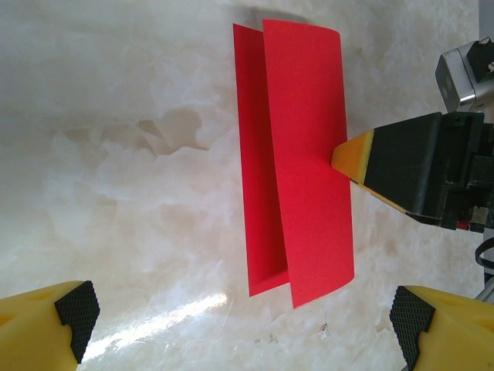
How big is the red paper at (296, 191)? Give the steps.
Physical span ≈ 19.4 cm
Opposite edges: (286, 22), (303, 303)
Span in the image = √((303 - 286)² + (303 - 22)²) = 282 px
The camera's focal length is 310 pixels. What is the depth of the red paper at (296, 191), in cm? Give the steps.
Distance = focal length · physical span / span in the image = 310 · 19.4 / 282 = 21.3 cm
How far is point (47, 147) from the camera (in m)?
0.141
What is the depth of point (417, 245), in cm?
38.1
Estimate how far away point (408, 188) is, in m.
0.175
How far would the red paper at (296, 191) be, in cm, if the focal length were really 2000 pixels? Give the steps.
Distance = focal length · physical span / span in the image = 2000 · 19.4 / 282 = 137.6 cm
